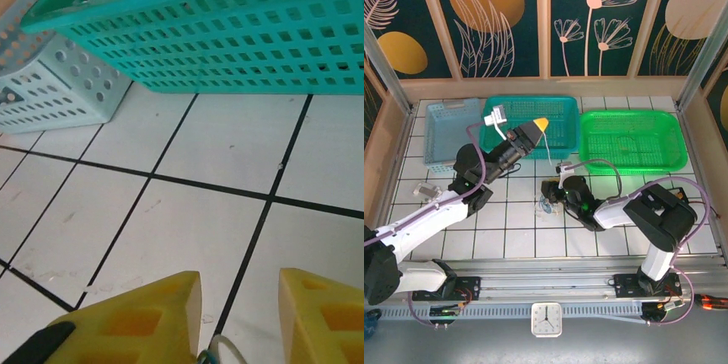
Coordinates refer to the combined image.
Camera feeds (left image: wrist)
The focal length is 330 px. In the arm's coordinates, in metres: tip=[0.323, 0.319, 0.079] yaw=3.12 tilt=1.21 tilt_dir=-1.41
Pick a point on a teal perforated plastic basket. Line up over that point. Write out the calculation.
Teal perforated plastic basket: at (299, 36)
Spot straight below the gripper: (308, 339)
Gap right in the image: about 0.034 m, ignoring height (the point only appears left of the landing spot because of the viewpoint)
Gap up in the image: about 0.113 m
Image right, in the arm's axes = (cos(yaw), sin(yaw)) = (cos(3.12), sin(3.12)) = (-1.000, 0.022)
Image up, in the arm's axes = (-sin(yaw), cos(yaw)) = (-0.022, -1.000)
Move = gap right * image right + gap up * image up = 0.034 * (-1.000, 0.022) + 0.113 * (-0.022, -1.000) = (-0.036, -0.112) m
New position = tip + move = (0.323, 0.319) + (-0.036, -0.112) = (0.287, 0.207) m
Distance to move = sqrt((-0.036)^2 + (-0.112)^2) = 0.118 m
Lined up before the move (within 0.02 m)? 0.118 >= 0.02, so no
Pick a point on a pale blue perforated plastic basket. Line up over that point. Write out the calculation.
Pale blue perforated plastic basket: at (55, 86)
Spot straight below the gripper: (308, 339)
Gap right in the image: about -0.161 m
Gap up in the image: about 0.191 m
Image right, in the arm's axes = (cos(yaw), sin(yaw)) = (cos(3.12), sin(3.12)) = (-1.000, 0.022)
Image up, in the arm's axes = (-sin(yaw), cos(yaw)) = (-0.022, -1.000)
Move = gap right * image right + gap up * image up = -0.161 * (-1.000, 0.022) + 0.191 * (-0.022, -1.000) = (0.157, -0.195) m
New position = tip + move = (0.323, 0.319) + (0.157, -0.195) = (0.480, 0.124) m
Distance to move = sqrt(0.157^2 + (-0.195)^2) = 0.250 m
Lined up before the move (within 0.02 m)? 0.250 >= 0.02, so no
